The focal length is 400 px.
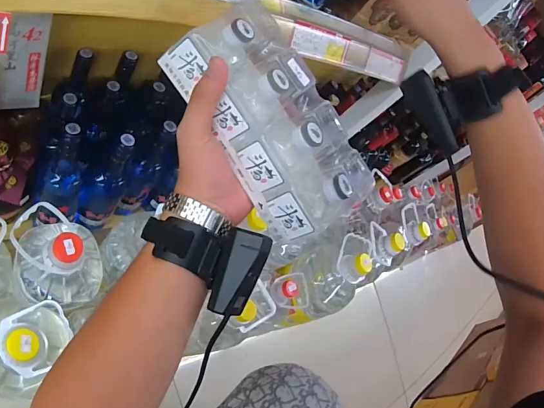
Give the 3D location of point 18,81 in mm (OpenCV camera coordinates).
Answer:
(-378, -202, 504)

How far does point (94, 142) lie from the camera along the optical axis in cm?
65.0

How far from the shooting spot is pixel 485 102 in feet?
0.87

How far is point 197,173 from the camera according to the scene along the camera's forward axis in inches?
12.31

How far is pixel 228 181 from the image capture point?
0.33m

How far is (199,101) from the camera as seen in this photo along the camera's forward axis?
0.959 ft

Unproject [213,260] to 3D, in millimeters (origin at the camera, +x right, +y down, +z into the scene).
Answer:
(-47, 46, 316)

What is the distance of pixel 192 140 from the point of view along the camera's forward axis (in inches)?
11.97

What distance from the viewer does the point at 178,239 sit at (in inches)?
11.95

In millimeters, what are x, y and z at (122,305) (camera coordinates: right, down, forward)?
(-110, 77, 276)

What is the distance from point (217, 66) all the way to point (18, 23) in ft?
1.11

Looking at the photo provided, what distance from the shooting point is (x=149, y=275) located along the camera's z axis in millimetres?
293

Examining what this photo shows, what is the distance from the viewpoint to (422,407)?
1.16 m
